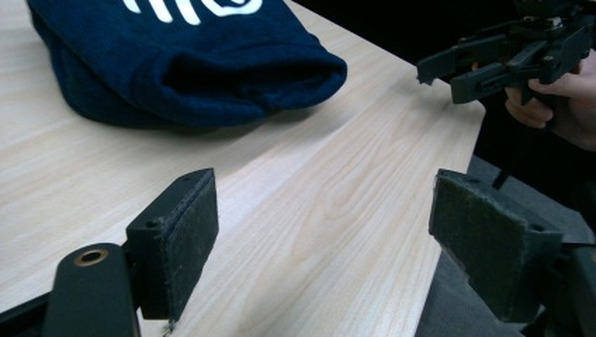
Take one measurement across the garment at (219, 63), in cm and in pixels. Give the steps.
True span ≈ 20.2 cm
Edge pixels: (52, 63), (345, 63)
Apparent span = 345 − 52 = 293 px
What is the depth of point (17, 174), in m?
0.152
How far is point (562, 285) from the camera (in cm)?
6.0
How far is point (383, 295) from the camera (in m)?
0.161
